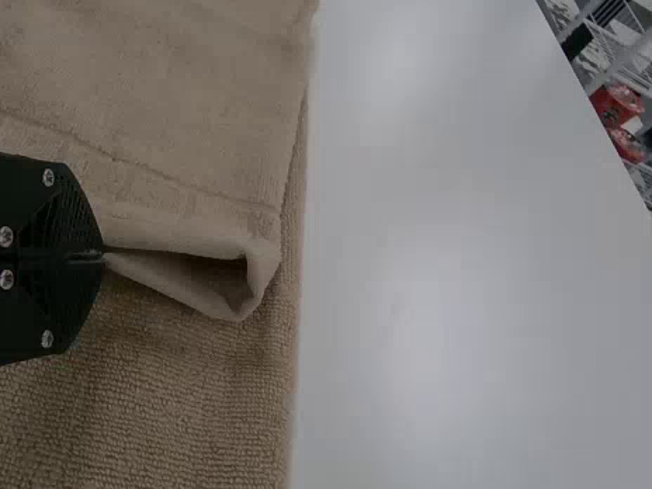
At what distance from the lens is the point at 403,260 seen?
0.330 metres

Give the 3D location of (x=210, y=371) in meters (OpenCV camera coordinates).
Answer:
(-0.047, 0.052, 0.222)

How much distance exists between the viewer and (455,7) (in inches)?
24.06

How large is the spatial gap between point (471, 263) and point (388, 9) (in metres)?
0.292

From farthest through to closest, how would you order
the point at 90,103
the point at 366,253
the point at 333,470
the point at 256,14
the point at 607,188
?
the point at 607,188 → the point at 256,14 → the point at 366,253 → the point at 90,103 → the point at 333,470

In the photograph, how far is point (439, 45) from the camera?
0.532 meters

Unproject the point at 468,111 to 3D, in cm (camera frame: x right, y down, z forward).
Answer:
(12.0, -11.3, 48.0)

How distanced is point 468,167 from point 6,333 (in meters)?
0.358

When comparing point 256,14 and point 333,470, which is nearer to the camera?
point 333,470

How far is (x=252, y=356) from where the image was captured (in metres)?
0.232

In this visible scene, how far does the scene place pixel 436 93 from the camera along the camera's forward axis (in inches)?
18.66

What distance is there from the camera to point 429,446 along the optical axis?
26.0cm

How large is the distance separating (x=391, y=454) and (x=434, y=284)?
0.374 ft

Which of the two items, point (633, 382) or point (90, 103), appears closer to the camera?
point (90, 103)

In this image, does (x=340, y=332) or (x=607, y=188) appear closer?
(x=340, y=332)

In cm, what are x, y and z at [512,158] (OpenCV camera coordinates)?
(15.2, -7.1, 46.7)

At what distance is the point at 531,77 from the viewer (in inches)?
23.25

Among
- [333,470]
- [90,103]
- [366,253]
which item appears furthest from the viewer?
[366,253]

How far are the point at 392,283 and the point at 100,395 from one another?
0.172 m

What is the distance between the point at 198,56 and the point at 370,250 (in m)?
0.159

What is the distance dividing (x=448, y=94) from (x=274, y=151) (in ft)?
0.741

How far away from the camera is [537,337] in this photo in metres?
0.345

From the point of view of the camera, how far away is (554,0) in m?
4.201
